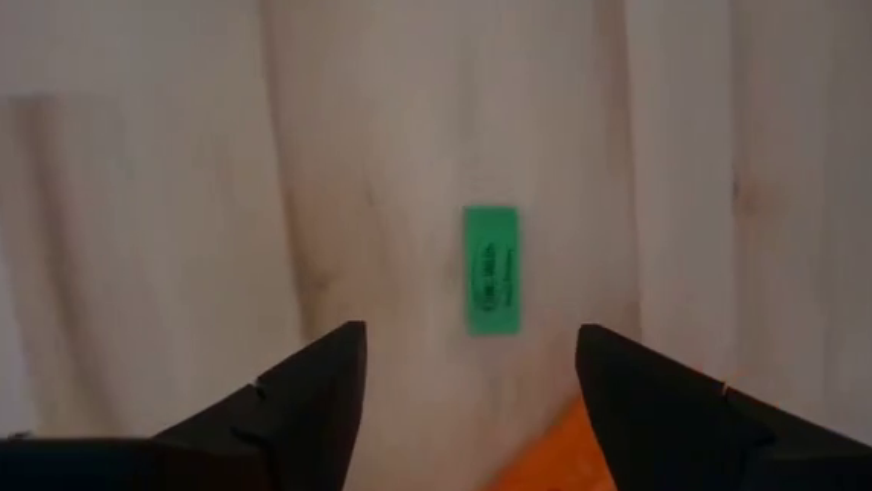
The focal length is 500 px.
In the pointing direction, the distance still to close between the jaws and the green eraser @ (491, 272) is 3.4 in.
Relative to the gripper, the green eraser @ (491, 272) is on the right.
